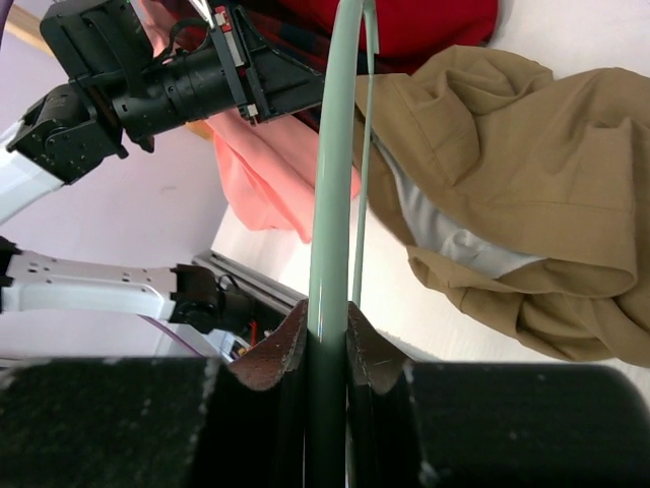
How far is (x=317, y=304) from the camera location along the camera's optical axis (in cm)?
10.3

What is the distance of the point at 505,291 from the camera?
13.88 inches

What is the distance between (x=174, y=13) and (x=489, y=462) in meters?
0.570

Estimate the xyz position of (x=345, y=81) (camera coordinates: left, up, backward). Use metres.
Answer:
(-0.008, 0.057, -0.122)

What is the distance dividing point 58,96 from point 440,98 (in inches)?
13.85

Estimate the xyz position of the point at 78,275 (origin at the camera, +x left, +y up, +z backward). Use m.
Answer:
(0.314, -0.013, -0.514)

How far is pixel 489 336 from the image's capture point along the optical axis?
40.1 cm

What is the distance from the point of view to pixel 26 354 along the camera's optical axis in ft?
2.711

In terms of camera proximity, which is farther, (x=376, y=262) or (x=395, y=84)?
(x=376, y=262)

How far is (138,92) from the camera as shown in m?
0.343

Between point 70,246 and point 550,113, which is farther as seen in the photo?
point 70,246

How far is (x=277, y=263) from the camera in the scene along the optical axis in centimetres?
72.8

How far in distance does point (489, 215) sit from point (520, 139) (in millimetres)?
78

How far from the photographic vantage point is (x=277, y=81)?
1.209ft

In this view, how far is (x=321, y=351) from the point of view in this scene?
0.101 m

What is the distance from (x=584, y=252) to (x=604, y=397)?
12.51 inches

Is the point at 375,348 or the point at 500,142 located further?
the point at 500,142
